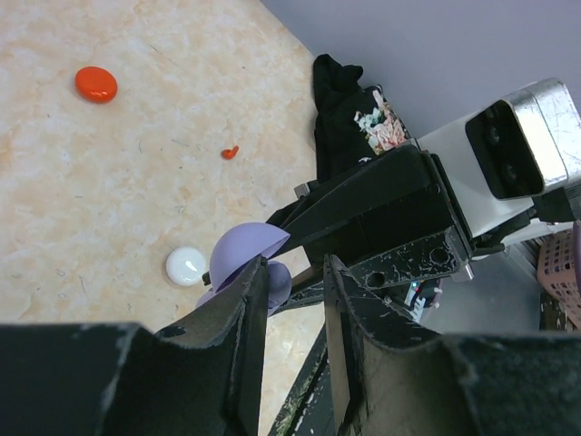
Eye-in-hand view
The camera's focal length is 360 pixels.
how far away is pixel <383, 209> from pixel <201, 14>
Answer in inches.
22.9
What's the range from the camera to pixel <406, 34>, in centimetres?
66.7
